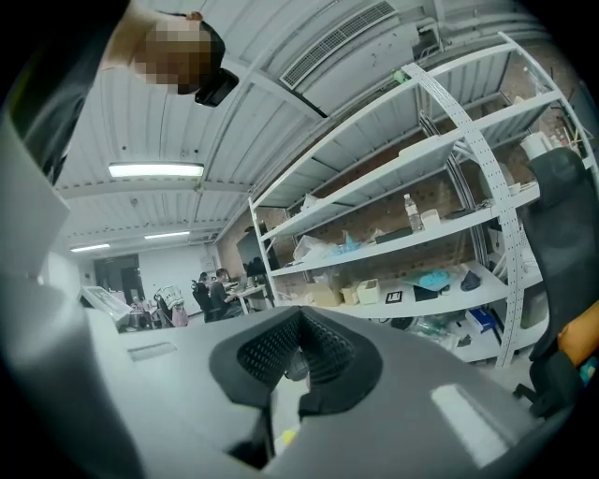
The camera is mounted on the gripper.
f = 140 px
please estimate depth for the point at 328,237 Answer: around 5.6 feet
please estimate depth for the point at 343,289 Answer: around 3.4 feet
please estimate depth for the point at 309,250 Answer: around 4.2 feet
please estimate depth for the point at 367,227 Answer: around 4.6 feet
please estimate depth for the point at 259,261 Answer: around 7.0 feet
